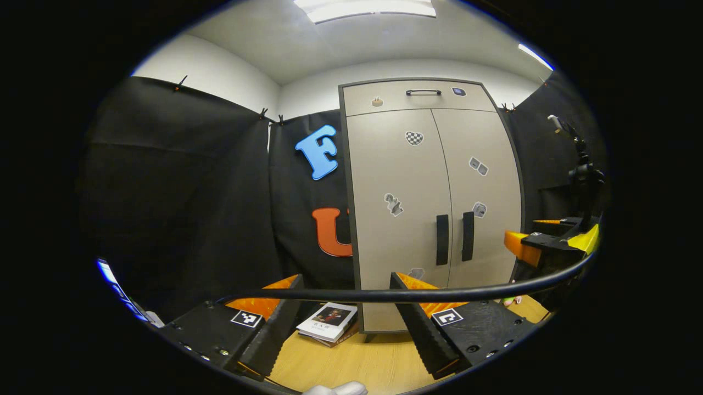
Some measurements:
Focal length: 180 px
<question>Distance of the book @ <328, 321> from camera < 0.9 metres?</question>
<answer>yes</answer>
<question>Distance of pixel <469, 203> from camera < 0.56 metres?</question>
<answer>yes</answer>
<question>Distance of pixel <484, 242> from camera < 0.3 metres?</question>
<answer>no</answer>
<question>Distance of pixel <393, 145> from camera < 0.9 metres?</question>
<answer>yes</answer>
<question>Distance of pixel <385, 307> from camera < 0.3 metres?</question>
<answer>no</answer>
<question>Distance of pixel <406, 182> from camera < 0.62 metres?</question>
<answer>yes</answer>
